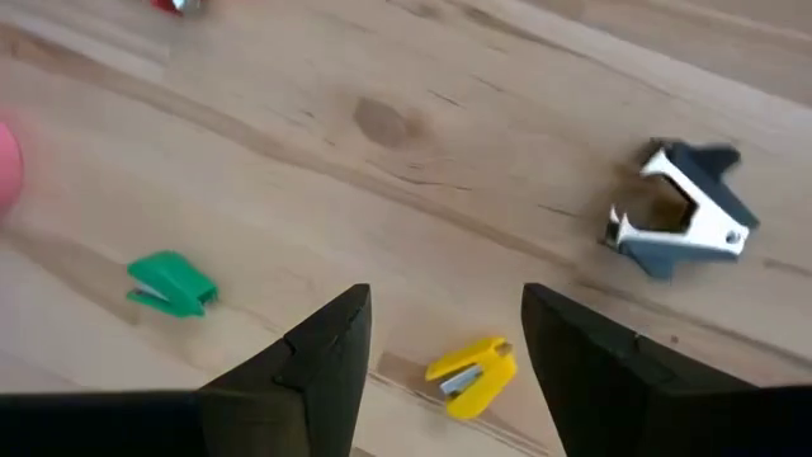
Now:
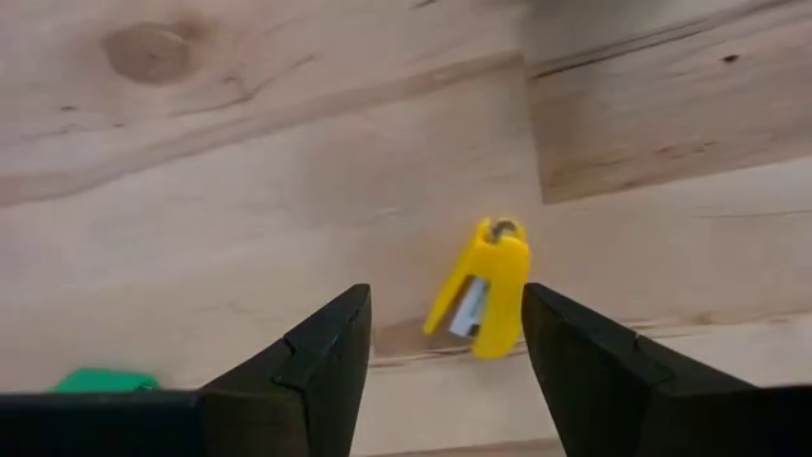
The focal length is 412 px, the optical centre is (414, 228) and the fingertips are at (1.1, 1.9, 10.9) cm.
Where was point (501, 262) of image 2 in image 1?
[497, 367]
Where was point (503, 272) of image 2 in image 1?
[494, 373]
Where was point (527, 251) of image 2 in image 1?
[514, 370]
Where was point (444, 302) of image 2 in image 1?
[448, 368]
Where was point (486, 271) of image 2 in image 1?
[485, 365]
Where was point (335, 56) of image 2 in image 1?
[479, 197]
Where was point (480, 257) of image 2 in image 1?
[487, 356]
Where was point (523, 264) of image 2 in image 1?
[508, 376]
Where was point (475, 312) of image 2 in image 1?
[461, 384]
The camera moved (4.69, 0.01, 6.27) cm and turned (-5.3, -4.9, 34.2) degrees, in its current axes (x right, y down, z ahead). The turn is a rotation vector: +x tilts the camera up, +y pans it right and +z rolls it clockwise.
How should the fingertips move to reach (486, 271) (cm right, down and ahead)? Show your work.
In image 1: (485, 365)
Lens distortion: small
Without the rotation = (485, 365) rotated by (5.3, 4.9, -34.2) degrees = (573, 255)
Shift in x = 573 - 486 = 87 px
Pixels from centre = 573 - 414 = 159 px
Depth = (focal length * move right - pixels from centre * move ahead) / shift = (412 * 4.69 - 159 * 6.27) / 87 = (1932.28 - 996.93) / 87 = 935.35 / 87 = 10.8 cm
Right of the camera = (x - centre x) * depth / focal length = (486 - 414) * 10.8 / 412 = 1.9 cm
Down from the camera = (y - centre y) * depth / focal length = (271 - 228) * 10.8 / 412 = 1.1 cm
From the fingertips = (right, down, depth) - fingertips = (1.9, 1.1, 10.8) - (1.1, 1.9, 10.9) = (0.8, -0.8, -0.1) cm
Is that point where the fingertips would close? yes
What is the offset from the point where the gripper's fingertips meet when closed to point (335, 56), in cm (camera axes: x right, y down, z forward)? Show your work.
In image 1: (479, 197)
Lens distortion: small
Without the rotation = (479, 197) rotated by (5.3, 4.9, -34.2) degrees = (474, 117)
Shift in x = 474 - 335 = 139 px
Pixels from centre = 474 - 414 = 60 px
Depth = (focal length * move right - pixels from centre * move ahead) / shift = (412 * 4.69 - 60 * 6.27) / 139 = (1932.28 - 376.2) / 139 = 1556.08 / 139 = 11.2 cm
Right of the camera = (x - centre x) * depth / focal length = (335 - 414) * 11.2 / 412 = -2.1 cm
Down from the camera = (y - centre y) * depth / focal length = (56 - 228) * 11.2 / 412 = -4.7 cm
From the fingertips = (right, down, depth) - fingertips = (-2.1, -4.7, 11.2) - (1.1, 1.9, 10.9) = (-3.2, -6.6, 0.3) cm
Is that point where the fingertips would close? no
